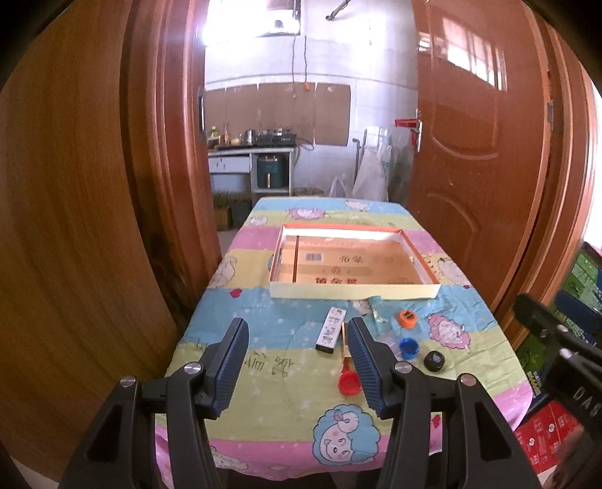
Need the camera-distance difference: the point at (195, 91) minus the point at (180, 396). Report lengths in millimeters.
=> around 208mm
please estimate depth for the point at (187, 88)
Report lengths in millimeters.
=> around 245mm
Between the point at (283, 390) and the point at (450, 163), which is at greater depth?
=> the point at (450, 163)
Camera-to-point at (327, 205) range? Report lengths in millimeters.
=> around 761mm
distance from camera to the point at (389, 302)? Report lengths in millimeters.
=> around 366mm
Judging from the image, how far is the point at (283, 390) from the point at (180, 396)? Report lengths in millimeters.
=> around 212mm
